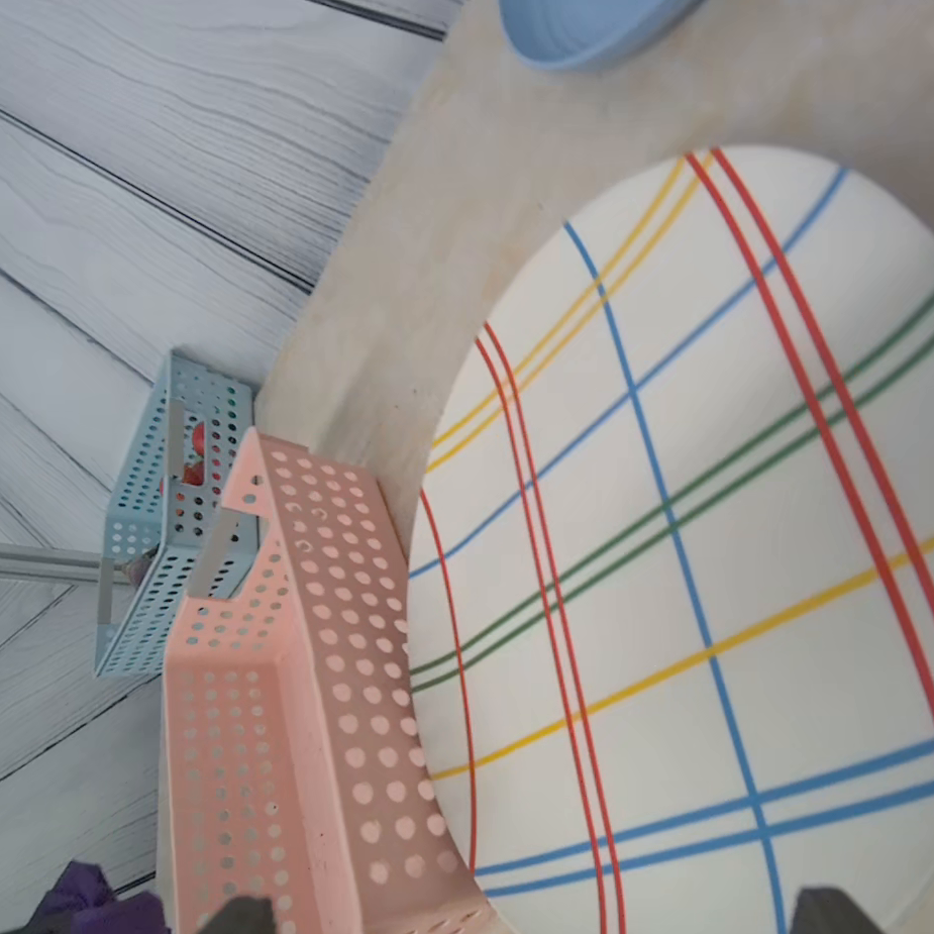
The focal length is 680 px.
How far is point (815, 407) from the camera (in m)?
0.199
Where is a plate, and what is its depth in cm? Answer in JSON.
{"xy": [743, 702], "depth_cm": 20.7}
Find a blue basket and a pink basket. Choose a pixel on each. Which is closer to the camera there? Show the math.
Blue basket: at (184, 509), depth ≈ 56.7 cm
Pink basket: at (305, 820), depth ≈ 43.8 cm
Depths: 43.8 < 56.7
Answer: pink basket
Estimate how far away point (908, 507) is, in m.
0.175
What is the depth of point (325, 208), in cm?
55.5
